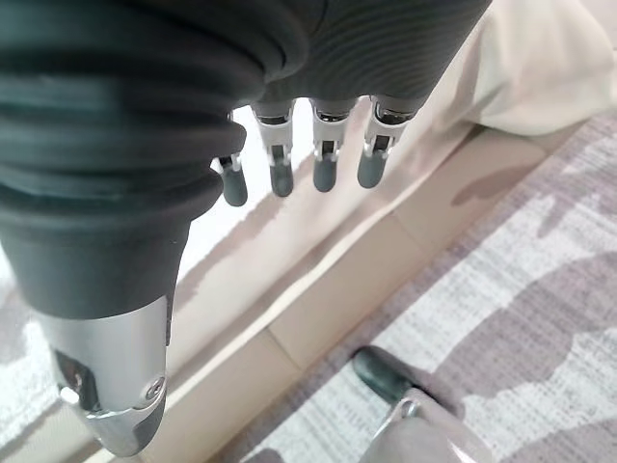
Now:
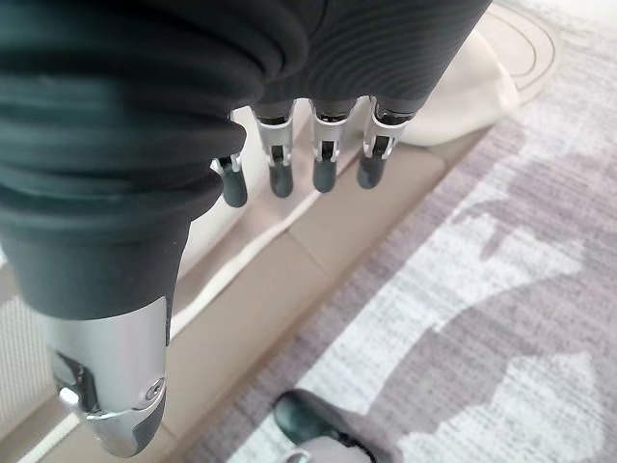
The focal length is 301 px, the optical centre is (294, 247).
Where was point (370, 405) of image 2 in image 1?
[438, 366]
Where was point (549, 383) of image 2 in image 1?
[611, 363]
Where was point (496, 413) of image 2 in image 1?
[556, 383]
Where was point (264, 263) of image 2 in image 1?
[378, 243]
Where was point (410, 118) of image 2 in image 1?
on the gripper
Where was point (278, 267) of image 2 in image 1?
[389, 247]
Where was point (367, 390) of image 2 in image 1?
[436, 353]
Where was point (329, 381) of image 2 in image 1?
[401, 342]
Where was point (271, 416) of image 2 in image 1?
[349, 364]
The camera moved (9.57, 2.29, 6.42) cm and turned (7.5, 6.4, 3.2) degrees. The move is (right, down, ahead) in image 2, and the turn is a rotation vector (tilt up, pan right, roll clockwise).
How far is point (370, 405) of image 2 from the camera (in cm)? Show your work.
In image 1: (438, 366)
Lens distortion: small
Without the rotation = (438, 366) rotated by (-7.5, -6.4, -3.2) degrees = (413, 400)
Parallax in x = 413 - 370 = 43 px
Pixels from centre = 413 - 294 = 119 px
Depth = (focal length * move right - pixels from centre * move ahead) / parallax = (301 * 9.57 - 119 * 6.42) / 43 = (2880.57 - 763.98) / 43 = 2116.59 / 43 = 49.2 cm
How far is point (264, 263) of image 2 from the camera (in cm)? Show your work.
In image 1: (378, 243)
Lens distortion: small
Without the rotation = (378, 243) rotated by (-7.5, -6.4, -3.2) degrees = (344, 279)
Parallax in x = 344 - 264 = 80 px
Pixels from centre = 344 - 294 = 50 px
Depth = (focal length * move right - pixels from centre * move ahead) / parallax = (301 * 9.57 - 50 * 6.42) / 80 = (2880.57 - 321) / 80 = 2559.57 / 80 = 32.0 cm
